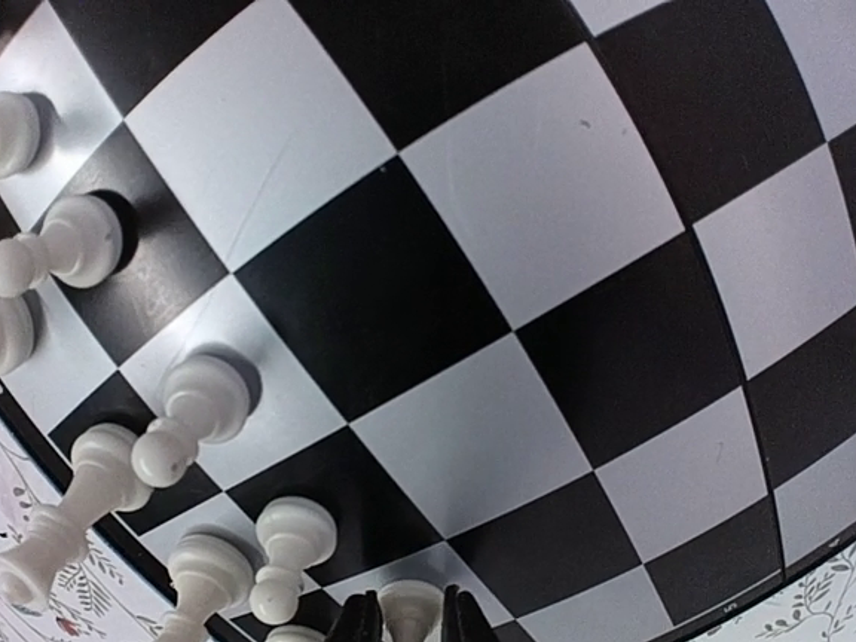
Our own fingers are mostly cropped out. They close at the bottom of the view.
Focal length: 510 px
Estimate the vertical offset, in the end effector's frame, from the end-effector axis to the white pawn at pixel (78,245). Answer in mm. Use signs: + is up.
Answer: 74
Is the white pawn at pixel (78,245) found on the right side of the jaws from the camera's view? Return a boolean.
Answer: False
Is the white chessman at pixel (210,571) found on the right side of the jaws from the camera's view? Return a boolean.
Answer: False
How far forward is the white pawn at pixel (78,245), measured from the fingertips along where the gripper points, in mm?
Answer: 5
